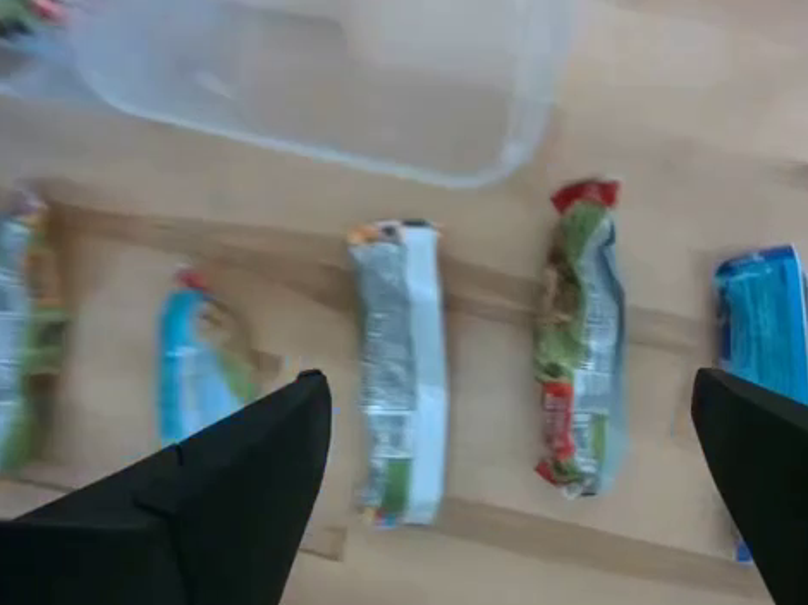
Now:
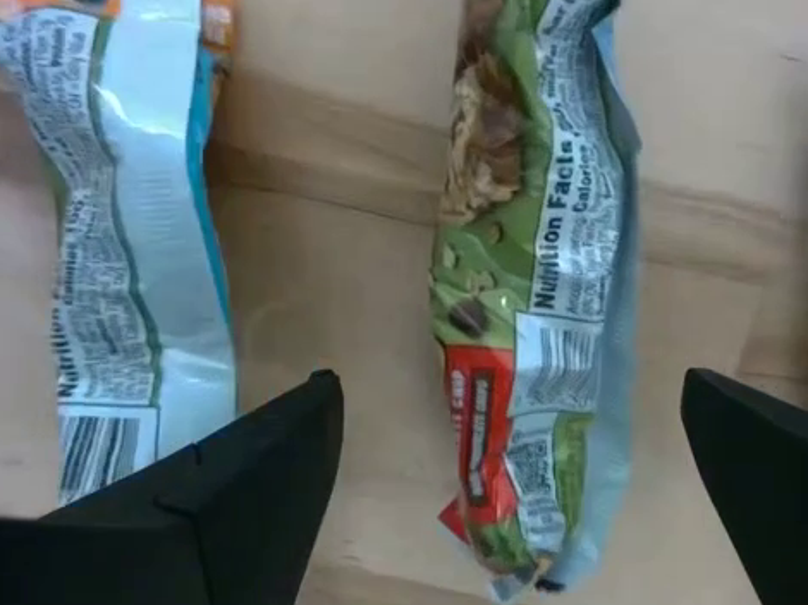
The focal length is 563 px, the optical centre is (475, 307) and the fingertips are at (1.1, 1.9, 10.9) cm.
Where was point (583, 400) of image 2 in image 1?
[602, 408]
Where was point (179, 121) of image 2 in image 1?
[435, 287]
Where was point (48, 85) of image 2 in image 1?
[383, 274]
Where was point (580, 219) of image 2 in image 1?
[600, 328]
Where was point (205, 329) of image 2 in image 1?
[437, 375]
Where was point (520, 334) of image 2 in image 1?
[575, 378]
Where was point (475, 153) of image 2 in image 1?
[556, 301]
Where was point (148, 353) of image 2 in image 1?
[410, 386]
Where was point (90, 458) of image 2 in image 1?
[385, 432]
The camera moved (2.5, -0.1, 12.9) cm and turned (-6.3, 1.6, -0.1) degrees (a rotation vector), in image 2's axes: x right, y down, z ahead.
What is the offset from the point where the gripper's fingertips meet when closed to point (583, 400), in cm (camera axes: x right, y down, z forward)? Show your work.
Match in image 1: (602, 408)
Lens distortion: small
Corrected for the turn = (602, 408) rotated by (6.3, -1.6, 0.1) degrees = (584, 345)
Disparity in y = 345 - 400 = -55 px
Pixels from centre = 345 - 307 = 38 px
Depth = (focal length · move down - pixels from centre · move ahead) / disparity = (563 · (-0.1) - 38 · 12.9) / (-55) = (-56.3 - 490.2) / (-55) = -546.5 / (-55) = 9.9 cm
Right of the camera = (x - centre x) · depth / focal length = (583 - 475) · 9.9 / 563 = 1.9 cm
Down from the camera = (y - centre y) · depth / focal length = (400 - 307) · 9.9 / 563 = 1.6 cm
Offset = (right, down, depth) - fingertips = (1.9, 1.6, 9.9) - (1.1, 1.9, 10.9) = (0.8, -0.3, -1.0) cm
Between the fingers? yes
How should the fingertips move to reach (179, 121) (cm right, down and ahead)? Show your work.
Match in image 1: (435, 287)
Lens distortion: small
Corrected for the turn = (435, 287) rotated by (6.3, -1.6, 0.1) degrees = (419, 224)
Disparity in x = 419 - 179 = 240 px
Pixels from centre = 419 - 475 = -56 px
Depth = (focal length · move right - pixels from centre · move ahead) / disparity = (563 · 2.5 - (-56) · 12.9) / 240 = (1407.5 - (-722.4)) / 240 = 2129.9 / 240 = 8.9 cm
Right of the camera = (x - centre x) · depth / focal length = (179 - 475) · 8.9 / 563 = -4.7 cm
Down from the camera = (y - centre y) · depth / focal length = (121 - 307) · 8.9 / 563 = -2.9 cm
Offset = (right, down, depth) - fingertips = (-4.7, -2.9, 8.9) - (1.1, 1.9, 10.9) = (-5.8, -4.8, -2.0) cm
Between the fingers? no
